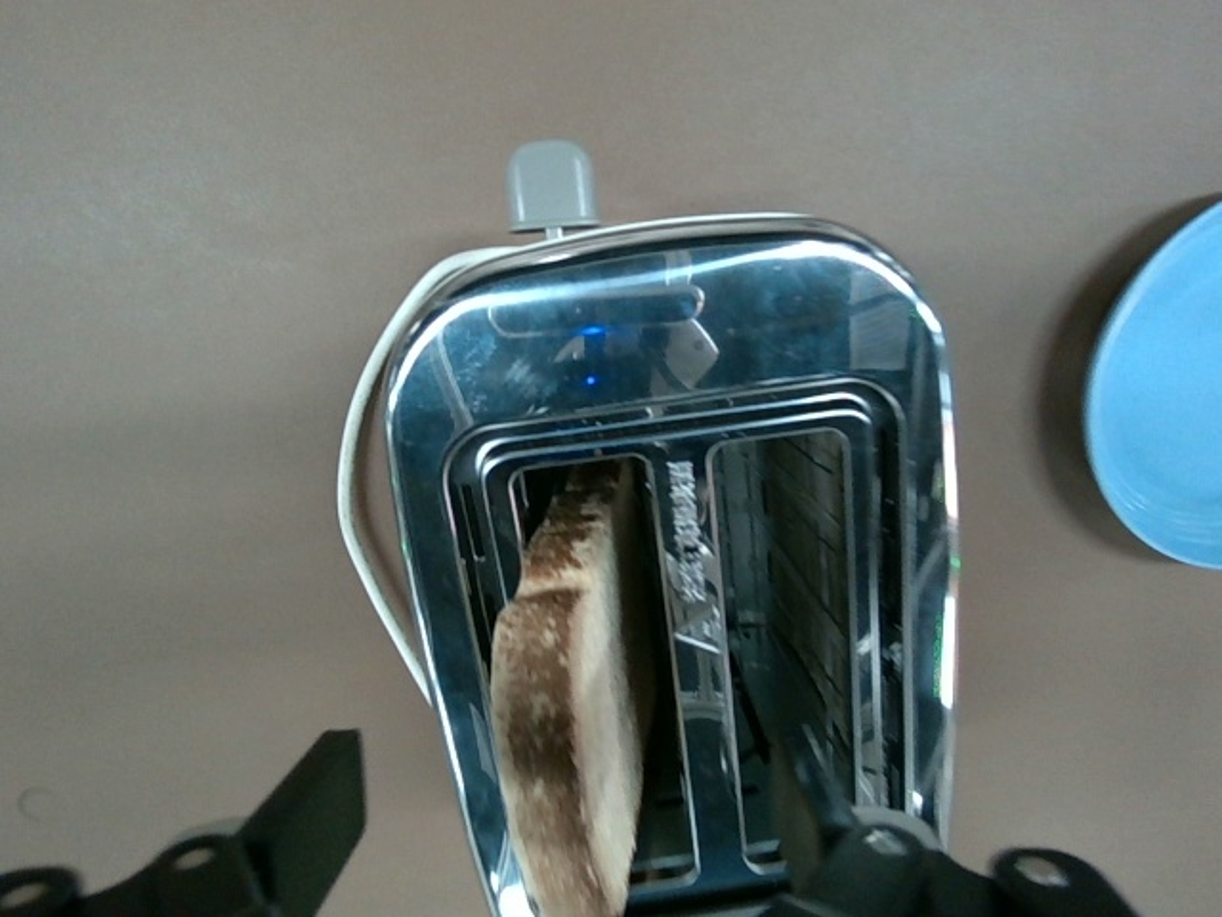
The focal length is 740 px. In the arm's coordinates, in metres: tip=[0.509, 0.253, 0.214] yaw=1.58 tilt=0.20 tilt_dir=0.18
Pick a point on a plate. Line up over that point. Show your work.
Plate: pixel (1156, 371)
Where the gripper would land: (570, 746)
Gap right in the image ~ 0.291 m
Gap up in the image ~ 0.043 m
Image right, in the arm's axes = (cos(yaw), sin(yaw)) = (cos(1.58), sin(1.58)) = (-0.009, 1.000)
Image up, in the arm's axes = (-sin(yaw), cos(yaw)) = (-1.000, -0.009)
Move = gap right * image right + gap up * image up = 0.291 * (-0.009, 1.000) + 0.043 * (-1.000, -0.009) = (-0.046, 0.291) m
Target = tip + move = (0.509, 0.253) + (-0.046, 0.291) = (0.463, 0.544) m
Length of the move = sqrt((-0.046)**2 + 0.291**2) = 0.295 m
Lined up to begin with (within 0.02 m)? 0.295 >= 0.02, so no
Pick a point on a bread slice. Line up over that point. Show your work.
Bread slice: pixel (569, 639)
Where the gripper would land: (570, 746)
Gap right in the image ~ 0.000 m
Gap up in the image ~ 0.020 m
Image right, in the arm's axes = (cos(yaw), sin(yaw)) = (cos(1.58), sin(1.58)) = (-0.009, 1.000)
Image up, in the arm's axes = (-sin(yaw), cos(yaw)) = (-1.000, -0.009)
Move = gap right * image right + gap up * image up = 0.000 * (-0.009, 1.000) + 0.020 * (-1.000, -0.009) = (-0.020, 0.000) m
Target = tip + move = (0.509, 0.253) + (-0.020, 0.000) = (0.489, 0.253) m
Length of the move = sqrt((-0.020)**2 + 0.000**2) = 0.02000 m
Lined up to begin with (within 0.02 m)? 0.02000 >= 0.02, so no
